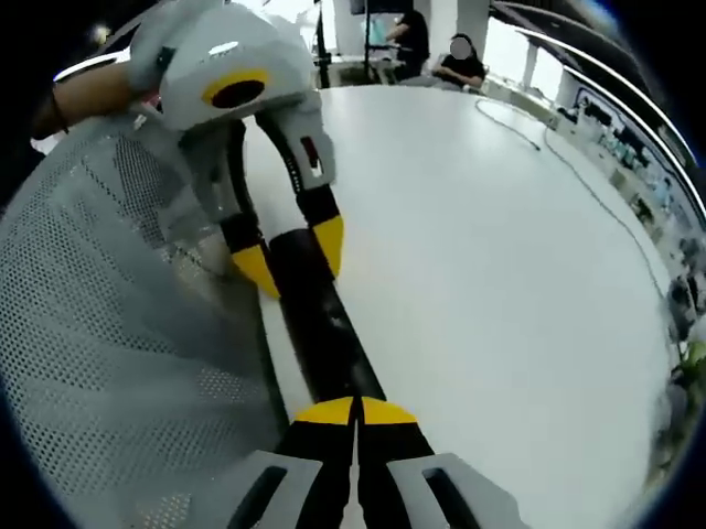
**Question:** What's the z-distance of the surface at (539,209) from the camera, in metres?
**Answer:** The camera is 0.236 m from the surface at (539,209).

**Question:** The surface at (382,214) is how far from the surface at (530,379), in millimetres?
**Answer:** I'd say 201 mm.

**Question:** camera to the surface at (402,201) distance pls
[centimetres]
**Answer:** 22.8 cm or so.

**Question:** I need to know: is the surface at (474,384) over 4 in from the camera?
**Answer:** Yes

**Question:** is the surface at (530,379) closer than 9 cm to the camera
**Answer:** No

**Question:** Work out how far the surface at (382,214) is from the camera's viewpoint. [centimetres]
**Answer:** 21.8 cm.

